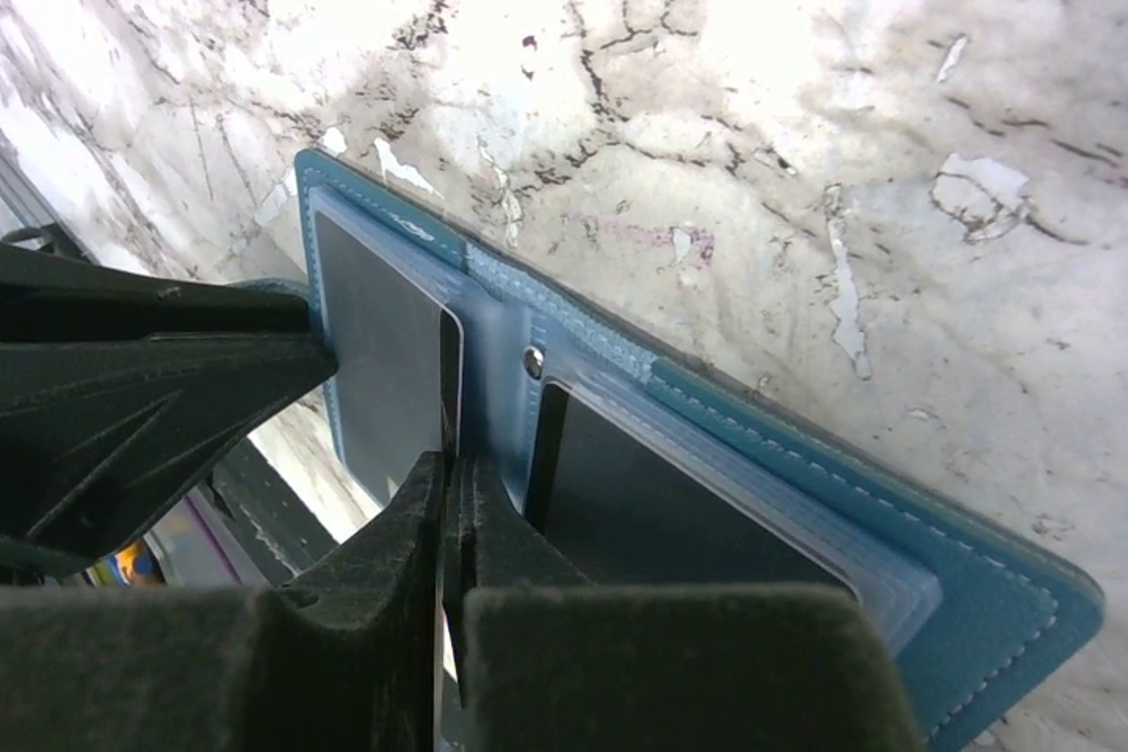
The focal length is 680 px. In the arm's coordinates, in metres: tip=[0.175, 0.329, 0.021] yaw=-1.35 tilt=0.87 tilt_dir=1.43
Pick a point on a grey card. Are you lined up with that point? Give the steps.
Grey card: pixel (390, 368)
Spot straight below the gripper: (486, 446)
Error right in the picture ≈ -0.023 m
Error up in the picture ≈ 0.013 m
Picture right, in the arm's axes = (cos(yaw), sin(yaw)) = (cos(-1.35), sin(-1.35)) = (0.219, -0.976)
Picture up, in the arm's axes = (-sin(yaw), cos(yaw)) = (0.976, 0.219)
Move = error right · picture right + error up · picture up = -0.023 · (0.219, -0.976) + 0.013 · (0.976, 0.219) = (0.008, 0.025) m
Goal = tip + move = (0.175, 0.329) + (0.008, 0.025) = (0.183, 0.354) m
Length of the move = √(0.008² + 0.025²) = 0.026 m
Lined up (within 0.02 m)? 0.026 ≥ 0.02, so no
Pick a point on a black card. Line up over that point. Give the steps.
Black card: pixel (666, 508)
Spot straight below the gripper: (486, 446)
Error right in the picture ≈ 0.051 m
Error up in the picture ≈ 0.022 m, after correcting for the viewing angle (in raw pixels, the point is below the landing spot)
Picture right, in the arm's axes = (cos(yaw), sin(yaw)) = (cos(-1.35), sin(-1.35)) = (0.219, -0.976)
Picture up, in the arm's axes = (-sin(yaw), cos(yaw)) = (0.976, 0.219)
Move = error right · picture right + error up · picture up = 0.051 · (0.219, -0.976) + 0.022 · (0.976, 0.219) = (0.033, -0.045) m
Goal = tip + move = (0.175, 0.329) + (0.033, -0.045) = (0.208, 0.284) m
Length of the move = √(0.033² + (-0.045)²) = 0.056 m
Lined up to begin with (within 0.02 m)? 0.056 ≥ 0.02, so no
